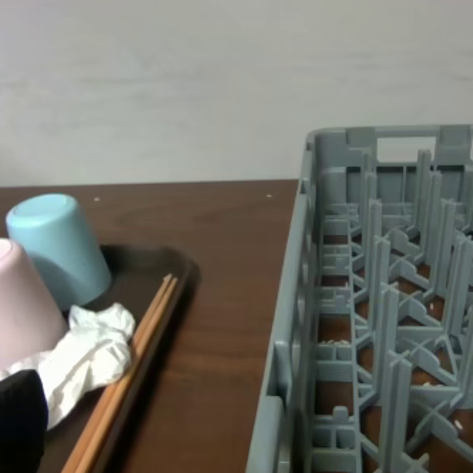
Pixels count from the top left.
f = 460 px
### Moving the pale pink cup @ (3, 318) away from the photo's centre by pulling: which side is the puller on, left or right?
Left

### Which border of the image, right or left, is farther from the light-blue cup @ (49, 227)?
Right

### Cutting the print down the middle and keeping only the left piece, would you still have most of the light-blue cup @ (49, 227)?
Yes

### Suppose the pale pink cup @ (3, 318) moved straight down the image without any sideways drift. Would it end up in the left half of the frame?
Yes

